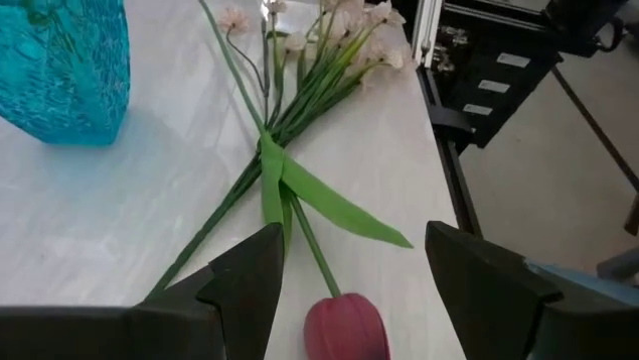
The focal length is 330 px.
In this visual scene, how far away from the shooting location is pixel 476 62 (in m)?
0.451

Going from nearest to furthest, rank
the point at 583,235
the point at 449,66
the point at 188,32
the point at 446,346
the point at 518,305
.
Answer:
the point at 518,305, the point at 446,346, the point at 188,32, the point at 449,66, the point at 583,235

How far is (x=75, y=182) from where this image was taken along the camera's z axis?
18.7cm

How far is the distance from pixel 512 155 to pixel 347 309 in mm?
1700

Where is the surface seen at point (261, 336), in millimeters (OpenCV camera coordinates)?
(-15, 41, 85)

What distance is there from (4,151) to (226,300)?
0.701ft

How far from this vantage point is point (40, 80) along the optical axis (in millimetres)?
155

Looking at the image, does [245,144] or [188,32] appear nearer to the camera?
[245,144]

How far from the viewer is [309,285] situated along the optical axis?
173 mm

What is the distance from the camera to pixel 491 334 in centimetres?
7.0

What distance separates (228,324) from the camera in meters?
0.064

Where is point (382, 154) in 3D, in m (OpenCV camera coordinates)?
(0.047, -0.019, 0.241)

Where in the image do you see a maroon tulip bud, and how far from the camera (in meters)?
(345, 327), 0.132 meters

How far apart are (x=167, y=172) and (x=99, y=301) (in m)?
0.079

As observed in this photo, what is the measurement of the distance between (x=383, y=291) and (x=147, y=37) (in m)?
0.281

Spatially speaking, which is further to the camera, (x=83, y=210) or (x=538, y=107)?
(x=538, y=107)

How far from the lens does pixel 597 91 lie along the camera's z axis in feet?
7.025

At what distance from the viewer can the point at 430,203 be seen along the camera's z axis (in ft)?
0.725
